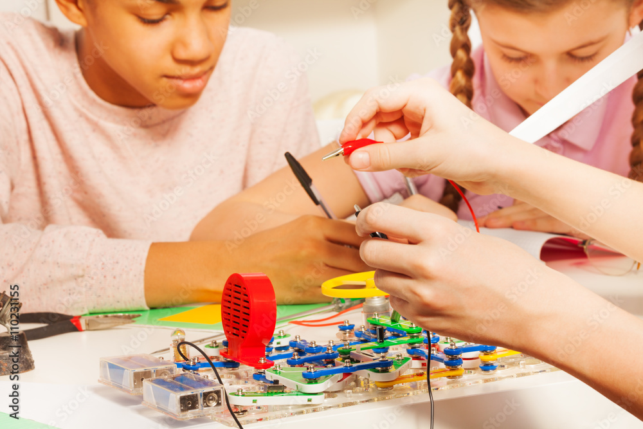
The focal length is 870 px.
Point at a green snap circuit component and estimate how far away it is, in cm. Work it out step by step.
Location: (274, 398)
Edges: (229, 398), (323, 398)
Size in the image = 323 - 229 = 94 px
Physical size ≈ 6.9 cm
Depth = focal length × physical size / size in the image = 870 × 6.9 / 94 = 63.9 cm
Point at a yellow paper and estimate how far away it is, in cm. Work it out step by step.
Location: (199, 315)
Edges: (160, 319), (220, 312)
Size in the image = √((220 - 160)² + (319 - 312)²) = 60 px
Physical size ≈ 6.5 cm
Depth = focal length × physical size / size in the image = 870 × 6.5 / 60 = 94.2 cm
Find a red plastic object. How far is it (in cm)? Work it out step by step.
Location: (249, 318)
Edges: (247, 274), (249, 365)
Size in the image = √((249 - 247)² + (365 - 274)²) = 91 px
Physical size ≈ 7.3 cm
Depth = focal length × physical size / size in the image = 870 × 7.3 / 91 = 69.8 cm
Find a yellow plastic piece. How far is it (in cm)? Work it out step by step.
Location: (420, 377)
Edges: (375, 384), (463, 370)
Size in the image = √((463 - 375)² + (384 - 370)²) = 89 px
Physical size ≈ 7.0 cm
Depth = focal length × physical size / size in the image = 870 × 7.0 / 89 = 68.4 cm
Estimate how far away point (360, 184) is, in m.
1.308
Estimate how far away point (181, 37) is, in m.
1.214
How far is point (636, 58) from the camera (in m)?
0.797
